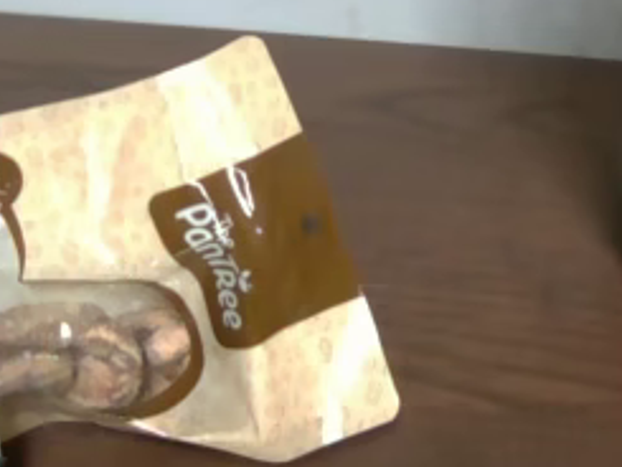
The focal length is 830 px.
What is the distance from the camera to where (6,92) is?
0.525 meters

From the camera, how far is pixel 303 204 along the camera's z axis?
1.022ft

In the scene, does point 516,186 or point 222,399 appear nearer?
point 222,399

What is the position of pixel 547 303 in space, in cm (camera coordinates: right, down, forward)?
(10.5, 3.1, 35.8)

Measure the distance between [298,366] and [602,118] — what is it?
0.304m

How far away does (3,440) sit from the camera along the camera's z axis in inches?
11.76

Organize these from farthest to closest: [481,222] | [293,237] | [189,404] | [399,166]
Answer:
[399,166]
[481,222]
[293,237]
[189,404]

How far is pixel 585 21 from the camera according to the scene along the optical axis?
0.564 metres

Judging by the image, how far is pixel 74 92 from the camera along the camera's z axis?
0.526 meters

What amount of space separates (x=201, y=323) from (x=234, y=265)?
2.7 centimetres

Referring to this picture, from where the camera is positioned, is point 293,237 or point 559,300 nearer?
point 293,237

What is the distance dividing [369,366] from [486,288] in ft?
0.330

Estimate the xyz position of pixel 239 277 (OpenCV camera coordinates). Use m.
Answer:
(-0.025, 0.016, 0.306)

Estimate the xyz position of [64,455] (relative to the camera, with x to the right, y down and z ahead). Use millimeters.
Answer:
(-84, 76, 298)

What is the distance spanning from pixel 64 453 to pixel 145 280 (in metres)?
0.066

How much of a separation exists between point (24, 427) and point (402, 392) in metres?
0.134

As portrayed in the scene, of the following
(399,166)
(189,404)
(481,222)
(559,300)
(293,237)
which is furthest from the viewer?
(399,166)

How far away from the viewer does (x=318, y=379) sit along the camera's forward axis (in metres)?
0.291

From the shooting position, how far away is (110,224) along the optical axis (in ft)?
1.009

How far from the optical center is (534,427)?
0.989 ft

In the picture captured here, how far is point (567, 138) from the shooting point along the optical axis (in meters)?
0.479

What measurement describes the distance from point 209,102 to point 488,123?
0.228 metres

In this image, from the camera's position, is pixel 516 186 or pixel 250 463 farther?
pixel 516 186
